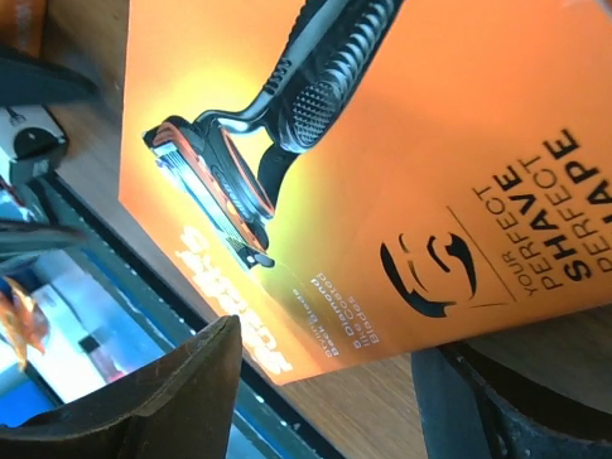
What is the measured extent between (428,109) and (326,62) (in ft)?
0.066

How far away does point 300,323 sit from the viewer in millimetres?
150

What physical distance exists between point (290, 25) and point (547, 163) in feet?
0.156

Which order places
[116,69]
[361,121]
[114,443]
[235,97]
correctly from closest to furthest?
[114,443]
[361,121]
[235,97]
[116,69]

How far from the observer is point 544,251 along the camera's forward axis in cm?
7.5

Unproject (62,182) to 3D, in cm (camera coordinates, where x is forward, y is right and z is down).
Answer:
(39.6, -18.9, -3.6)

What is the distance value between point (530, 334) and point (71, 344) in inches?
37.01

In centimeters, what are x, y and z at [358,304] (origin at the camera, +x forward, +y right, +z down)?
(12.1, 1.3, 1.9)

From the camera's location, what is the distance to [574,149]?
0.064 meters

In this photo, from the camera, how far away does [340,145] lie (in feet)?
0.309

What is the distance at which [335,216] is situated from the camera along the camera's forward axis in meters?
0.108

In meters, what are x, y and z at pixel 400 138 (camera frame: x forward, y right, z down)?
(0.083, 0.016, -0.015)

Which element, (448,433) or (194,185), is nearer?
(448,433)

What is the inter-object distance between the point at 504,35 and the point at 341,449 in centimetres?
26.1

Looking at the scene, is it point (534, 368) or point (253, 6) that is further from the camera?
point (534, 368)

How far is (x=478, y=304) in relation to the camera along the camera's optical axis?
0.092 m

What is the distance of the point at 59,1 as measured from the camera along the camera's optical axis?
0.653ft

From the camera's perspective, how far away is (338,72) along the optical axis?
85 mm

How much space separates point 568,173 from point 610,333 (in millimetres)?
53

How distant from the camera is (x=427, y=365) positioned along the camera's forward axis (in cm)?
12.3

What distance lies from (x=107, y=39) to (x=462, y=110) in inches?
6.24

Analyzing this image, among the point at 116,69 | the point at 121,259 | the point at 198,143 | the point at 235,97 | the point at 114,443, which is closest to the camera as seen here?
the point at 114,443

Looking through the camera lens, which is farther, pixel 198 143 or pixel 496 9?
pixel 198 143
